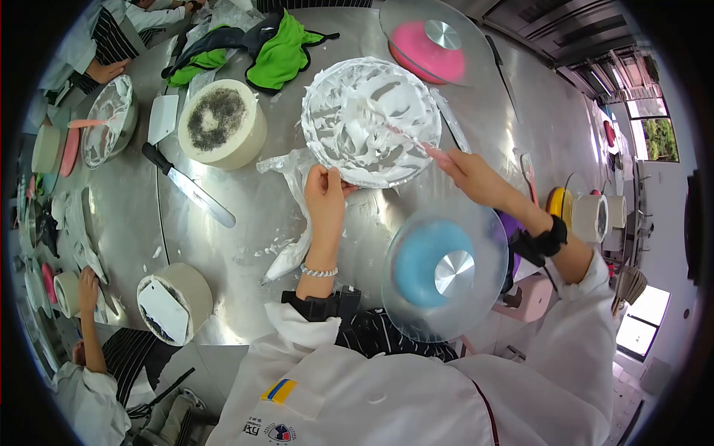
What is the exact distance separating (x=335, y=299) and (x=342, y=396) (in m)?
0.16

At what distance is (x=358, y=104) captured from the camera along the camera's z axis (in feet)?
1.11

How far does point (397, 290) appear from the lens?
1.483 ft

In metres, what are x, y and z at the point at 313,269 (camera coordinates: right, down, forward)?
(-0.055, 0.053, 0.292)

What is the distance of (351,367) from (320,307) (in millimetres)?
100

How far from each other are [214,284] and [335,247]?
30.2cm

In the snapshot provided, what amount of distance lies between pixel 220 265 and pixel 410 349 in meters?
0.40

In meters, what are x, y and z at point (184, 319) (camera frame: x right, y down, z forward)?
(-0.301, 0.160, 0.294)

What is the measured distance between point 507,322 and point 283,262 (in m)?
2.00

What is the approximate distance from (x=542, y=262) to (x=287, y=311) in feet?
1.26

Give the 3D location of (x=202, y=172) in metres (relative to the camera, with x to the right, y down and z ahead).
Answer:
(-0.309, -0.113, 0.376)

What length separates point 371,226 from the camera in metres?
0.44

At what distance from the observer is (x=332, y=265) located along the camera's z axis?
30.6cm

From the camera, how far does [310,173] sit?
319 mm

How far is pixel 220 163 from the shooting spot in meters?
0.32

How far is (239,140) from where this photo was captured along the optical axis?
0.966 feet

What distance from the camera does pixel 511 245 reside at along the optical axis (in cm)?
28.2

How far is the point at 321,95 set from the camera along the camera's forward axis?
1.110 ft
